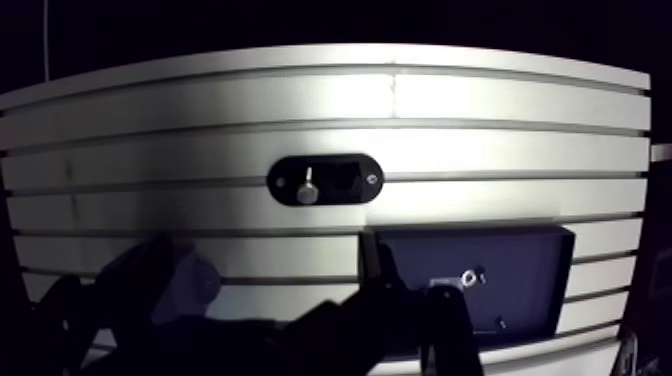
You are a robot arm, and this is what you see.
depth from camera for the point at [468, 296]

372 mm

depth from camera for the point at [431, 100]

338 mm

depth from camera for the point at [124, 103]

335 mm

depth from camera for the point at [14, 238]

364 mm

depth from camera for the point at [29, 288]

378 mm

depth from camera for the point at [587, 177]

356 mm

